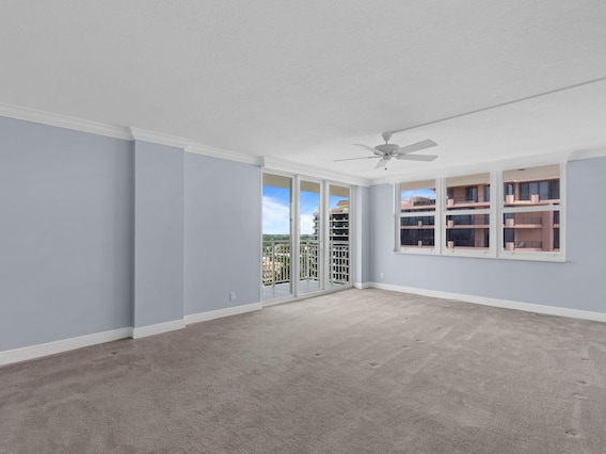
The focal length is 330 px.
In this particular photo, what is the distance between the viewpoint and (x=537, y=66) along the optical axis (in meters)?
2.44

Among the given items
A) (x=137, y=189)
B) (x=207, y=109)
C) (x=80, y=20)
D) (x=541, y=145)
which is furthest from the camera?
(x=541, y=145)

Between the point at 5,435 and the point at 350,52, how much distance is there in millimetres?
3350

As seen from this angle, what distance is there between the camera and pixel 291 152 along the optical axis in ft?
16.6

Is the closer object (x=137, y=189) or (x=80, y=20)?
(x=80, y=20)

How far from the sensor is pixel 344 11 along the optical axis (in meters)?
1.80

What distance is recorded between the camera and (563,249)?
5.09 metres

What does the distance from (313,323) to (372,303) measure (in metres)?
1.66

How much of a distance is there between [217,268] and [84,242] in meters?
1.74

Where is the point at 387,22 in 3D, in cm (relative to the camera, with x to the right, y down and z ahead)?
(49, -119, 191)

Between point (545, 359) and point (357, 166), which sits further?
point (357, 166)

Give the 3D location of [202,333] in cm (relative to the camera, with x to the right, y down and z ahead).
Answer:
(-128, 134, 408)

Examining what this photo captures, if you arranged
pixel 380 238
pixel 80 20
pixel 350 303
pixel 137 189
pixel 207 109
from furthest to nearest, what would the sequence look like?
1. pixel 380 238
2. pixel 350 303
3. pixel 137 189
4. pixel 207 109
5. pixel 80 20

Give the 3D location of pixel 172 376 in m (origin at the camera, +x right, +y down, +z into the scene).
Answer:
(-1.16, 1.33, 2.85)

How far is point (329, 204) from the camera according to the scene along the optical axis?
6763 millimetres

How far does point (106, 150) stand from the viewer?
377 cm

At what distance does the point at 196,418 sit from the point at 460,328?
3.50 meters

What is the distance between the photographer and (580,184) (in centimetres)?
495

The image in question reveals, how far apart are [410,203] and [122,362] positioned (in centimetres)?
585

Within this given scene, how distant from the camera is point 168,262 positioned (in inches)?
164

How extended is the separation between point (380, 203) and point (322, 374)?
506 cm

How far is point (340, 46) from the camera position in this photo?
7.04 feet
